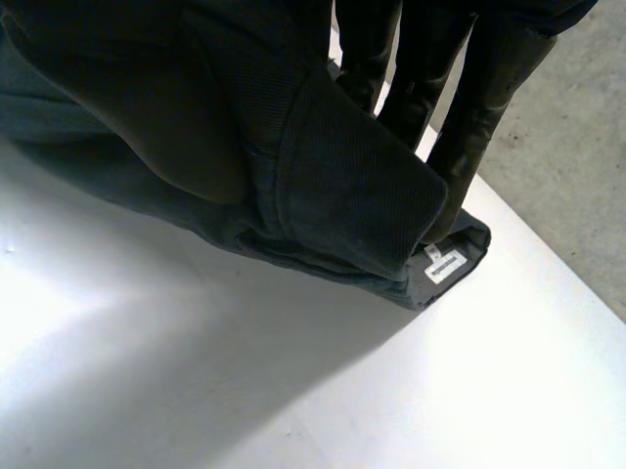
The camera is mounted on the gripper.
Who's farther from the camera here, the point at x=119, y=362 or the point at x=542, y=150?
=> point at x=542, y=150
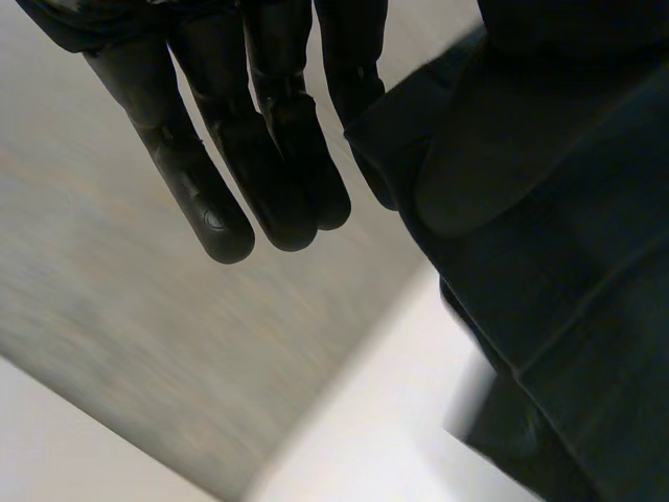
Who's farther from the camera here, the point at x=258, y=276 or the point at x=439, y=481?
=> point at x=258, y=276
